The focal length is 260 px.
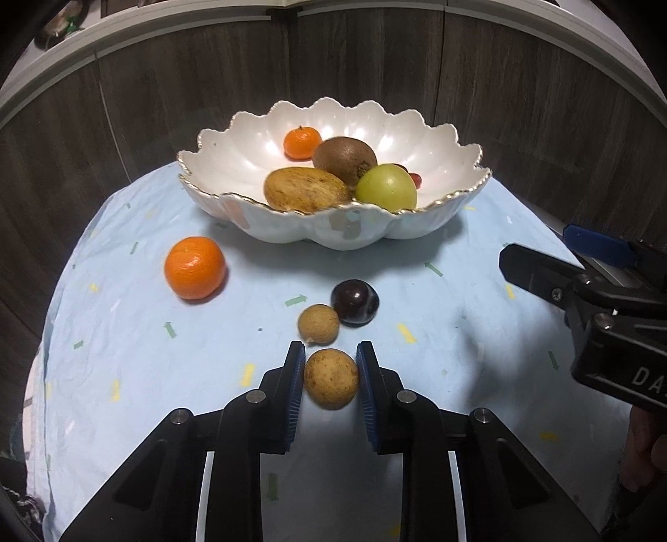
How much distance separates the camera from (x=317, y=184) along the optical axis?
185mm

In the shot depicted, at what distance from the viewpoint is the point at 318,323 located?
134 mm

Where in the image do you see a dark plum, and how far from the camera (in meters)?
[355, 302], 0.138 meters

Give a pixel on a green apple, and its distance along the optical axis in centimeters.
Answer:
(387, 188), 17.0 centimeters

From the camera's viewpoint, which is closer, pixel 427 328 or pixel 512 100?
pixel 427 328

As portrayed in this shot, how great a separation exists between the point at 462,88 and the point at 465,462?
48.8 centimetres

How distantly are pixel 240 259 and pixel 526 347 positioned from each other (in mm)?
217

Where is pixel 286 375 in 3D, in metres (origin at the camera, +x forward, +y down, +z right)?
(0.088, 0.034, -0.016)

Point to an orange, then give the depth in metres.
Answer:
(195, 267), 0.145 metres

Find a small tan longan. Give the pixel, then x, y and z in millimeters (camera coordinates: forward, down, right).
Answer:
(330, 378), at (103, 40, 0)

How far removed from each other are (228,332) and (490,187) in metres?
0.317

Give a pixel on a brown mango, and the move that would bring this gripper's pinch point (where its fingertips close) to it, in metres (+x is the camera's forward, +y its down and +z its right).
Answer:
(307, 189), offset (0.052, -0.105, -0.017)

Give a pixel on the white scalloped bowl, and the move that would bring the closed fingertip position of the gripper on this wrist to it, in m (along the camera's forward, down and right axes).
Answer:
(292, 229), offset (0.012, -0.065, -0.021)

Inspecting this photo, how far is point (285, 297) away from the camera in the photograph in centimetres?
16.4

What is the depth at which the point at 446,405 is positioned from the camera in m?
0.115

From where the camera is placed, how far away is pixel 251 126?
0.862ft

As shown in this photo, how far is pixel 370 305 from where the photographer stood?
14.1 cm

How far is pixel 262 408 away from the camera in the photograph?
0.229 ft

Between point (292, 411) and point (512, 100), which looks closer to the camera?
point (292, 411)

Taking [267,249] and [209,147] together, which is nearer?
[267,249]

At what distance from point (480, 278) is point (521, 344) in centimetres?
5.9

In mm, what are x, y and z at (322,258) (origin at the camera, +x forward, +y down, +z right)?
(187, -18, -6)

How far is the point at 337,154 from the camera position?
19.9 centimetres
